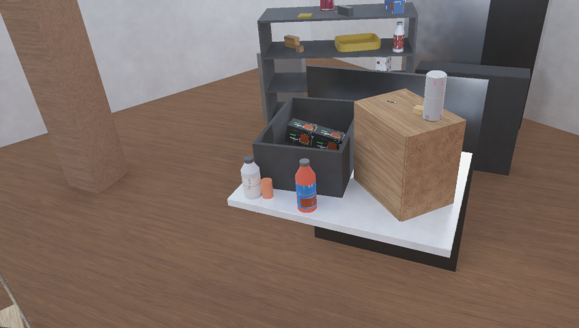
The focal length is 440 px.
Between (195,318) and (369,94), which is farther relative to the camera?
(195,318)

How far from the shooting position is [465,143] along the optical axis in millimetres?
1808

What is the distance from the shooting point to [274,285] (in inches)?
85.17

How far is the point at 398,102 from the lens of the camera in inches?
53.89

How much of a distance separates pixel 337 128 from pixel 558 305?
1.269 m

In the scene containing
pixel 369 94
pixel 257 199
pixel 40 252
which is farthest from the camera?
pixel 40 252

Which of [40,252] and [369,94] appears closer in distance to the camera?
[369,94]

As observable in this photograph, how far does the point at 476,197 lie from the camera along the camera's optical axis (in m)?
2.655

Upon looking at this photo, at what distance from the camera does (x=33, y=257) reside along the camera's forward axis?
2.468m

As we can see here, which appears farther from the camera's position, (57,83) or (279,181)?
(57,83)

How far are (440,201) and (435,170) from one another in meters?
0.127

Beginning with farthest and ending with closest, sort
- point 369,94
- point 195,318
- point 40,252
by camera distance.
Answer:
point 40,252, point 195,318, point 369,94

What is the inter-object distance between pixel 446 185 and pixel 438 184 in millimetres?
35

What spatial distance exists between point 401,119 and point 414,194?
22.0cm

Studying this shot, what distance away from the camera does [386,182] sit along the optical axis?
4.393ft

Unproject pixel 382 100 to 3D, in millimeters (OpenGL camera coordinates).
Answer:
(293, 201, -1390)

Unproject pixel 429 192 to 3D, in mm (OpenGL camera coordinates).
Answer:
(417, -84, -1313)

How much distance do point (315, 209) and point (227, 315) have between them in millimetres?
913

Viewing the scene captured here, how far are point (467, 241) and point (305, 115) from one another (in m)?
1.202

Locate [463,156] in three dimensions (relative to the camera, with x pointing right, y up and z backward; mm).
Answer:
(636, 26, -1611)

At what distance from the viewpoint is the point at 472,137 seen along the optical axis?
1.783m

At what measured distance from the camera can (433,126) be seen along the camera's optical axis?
1.215 metres

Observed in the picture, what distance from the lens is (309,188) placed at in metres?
1.345
